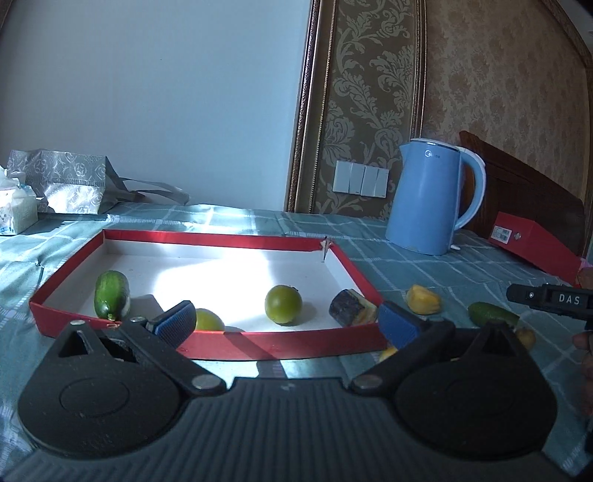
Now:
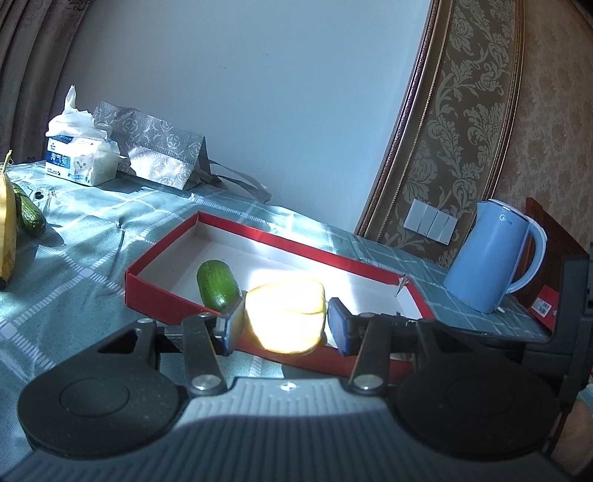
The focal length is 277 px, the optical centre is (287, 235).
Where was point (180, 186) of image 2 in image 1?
[95, 211]
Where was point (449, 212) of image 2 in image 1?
[378, 164]
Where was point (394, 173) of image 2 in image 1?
[309, 141]
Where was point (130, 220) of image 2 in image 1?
[49, 256]
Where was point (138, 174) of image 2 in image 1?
[56, 211]
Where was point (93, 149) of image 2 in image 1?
[9, 199]
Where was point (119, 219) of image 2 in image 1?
[38, 257]
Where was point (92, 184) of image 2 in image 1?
[16, 233]
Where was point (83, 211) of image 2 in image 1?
[8, 260]
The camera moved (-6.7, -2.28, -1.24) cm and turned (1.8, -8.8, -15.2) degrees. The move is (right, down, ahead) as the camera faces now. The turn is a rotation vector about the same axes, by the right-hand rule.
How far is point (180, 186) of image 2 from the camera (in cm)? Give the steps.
Same point in image 1: (95, 211)
Lens distortion: too large to triangulate
Depth: about 49.0 cm
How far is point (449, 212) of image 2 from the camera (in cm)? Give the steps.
Same point in image 1: (378, 164)
Lens distortion: too large to triangulate
Depth: about 73.6 cm
